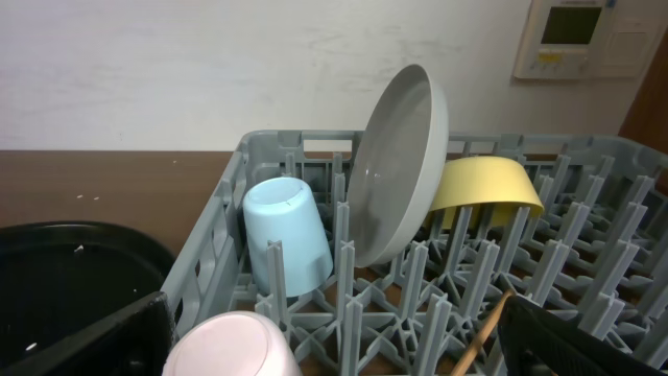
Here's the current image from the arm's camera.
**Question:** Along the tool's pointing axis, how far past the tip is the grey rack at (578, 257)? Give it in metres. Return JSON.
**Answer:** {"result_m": 0.225}

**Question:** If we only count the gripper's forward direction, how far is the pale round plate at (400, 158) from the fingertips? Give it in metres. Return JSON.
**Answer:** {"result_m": 0.253}

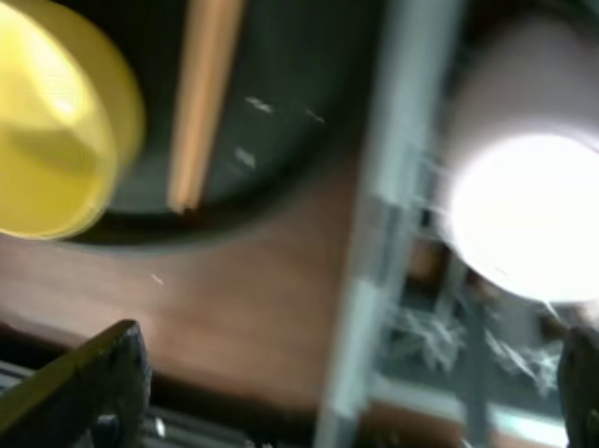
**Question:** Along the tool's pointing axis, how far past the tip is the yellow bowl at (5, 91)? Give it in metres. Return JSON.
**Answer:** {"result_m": 0.201}

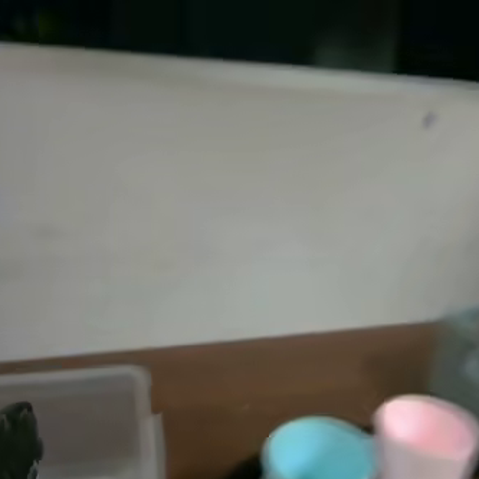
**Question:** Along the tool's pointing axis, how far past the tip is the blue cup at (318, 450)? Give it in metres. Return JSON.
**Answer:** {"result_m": 0.183}

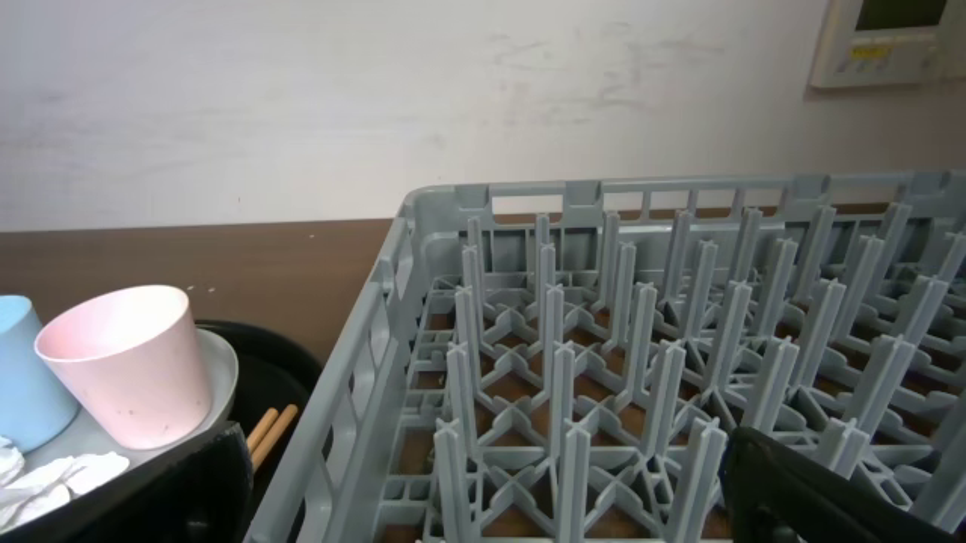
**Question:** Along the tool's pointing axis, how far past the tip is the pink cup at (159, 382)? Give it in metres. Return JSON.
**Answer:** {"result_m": 0.158}

